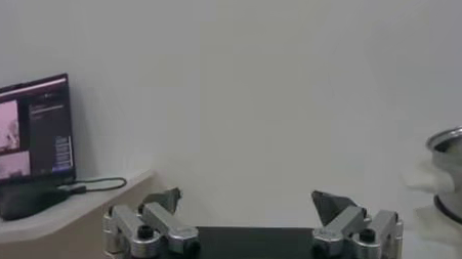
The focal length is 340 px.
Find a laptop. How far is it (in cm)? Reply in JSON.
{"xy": [12, 120], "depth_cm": 86.1}
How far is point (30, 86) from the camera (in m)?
0.852
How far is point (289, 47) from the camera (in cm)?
71.9
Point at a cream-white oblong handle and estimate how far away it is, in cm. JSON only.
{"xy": [424, 178], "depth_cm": 38.1}
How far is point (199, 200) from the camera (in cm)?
77.7
